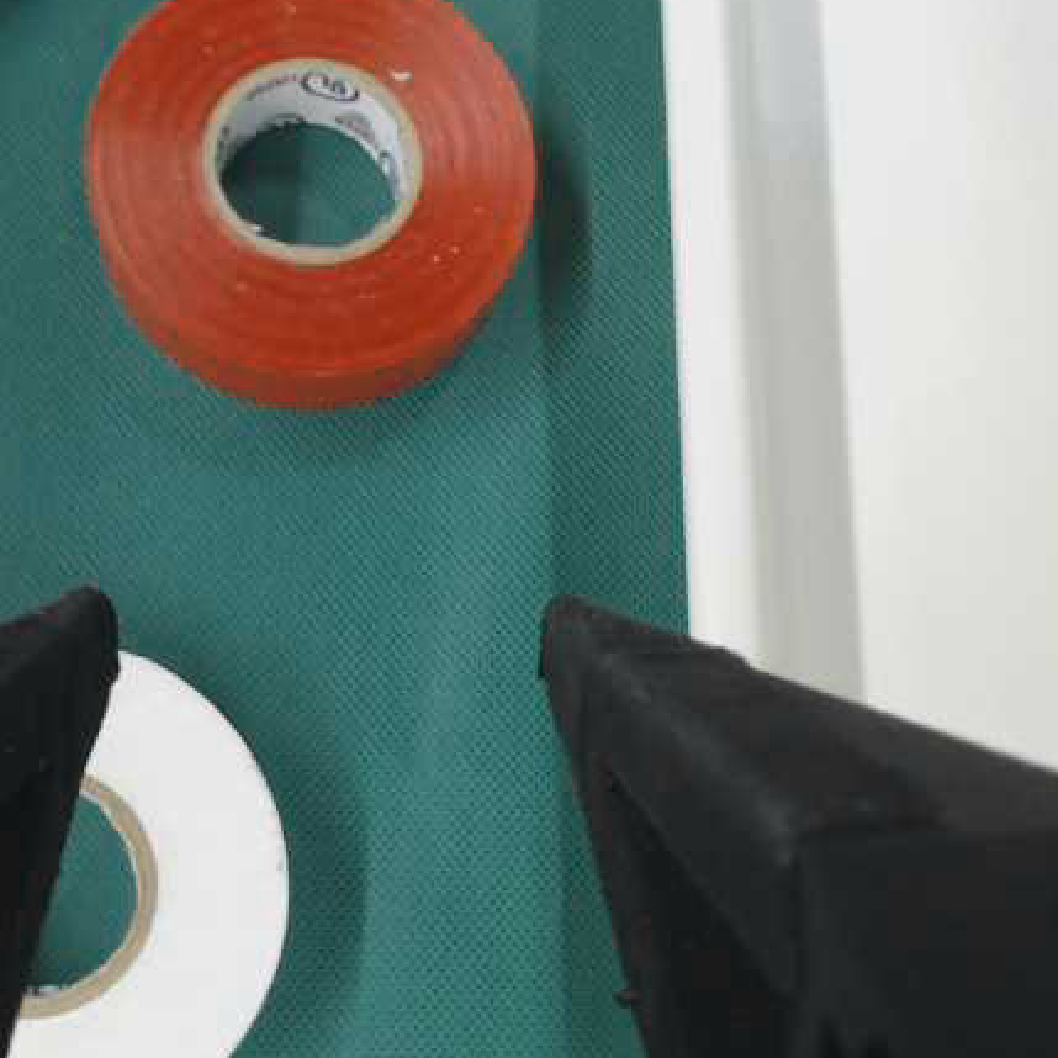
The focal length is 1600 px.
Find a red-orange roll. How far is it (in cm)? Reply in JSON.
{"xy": [344, 48], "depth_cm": 26.6}
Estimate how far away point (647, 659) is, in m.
0.127
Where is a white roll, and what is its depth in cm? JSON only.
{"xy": [159, 1017], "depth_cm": 23.4}
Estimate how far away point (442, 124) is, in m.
0.265
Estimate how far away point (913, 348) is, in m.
0.283
